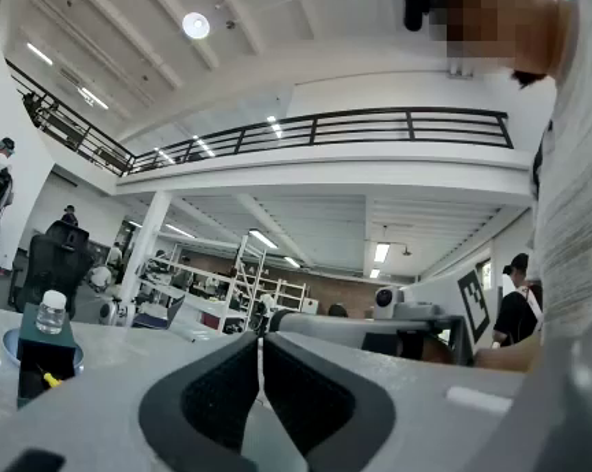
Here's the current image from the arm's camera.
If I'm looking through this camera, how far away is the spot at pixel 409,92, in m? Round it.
about 2.8 m

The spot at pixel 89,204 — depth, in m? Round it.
about 4.1 m

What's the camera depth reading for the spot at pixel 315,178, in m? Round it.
about 2.4 m

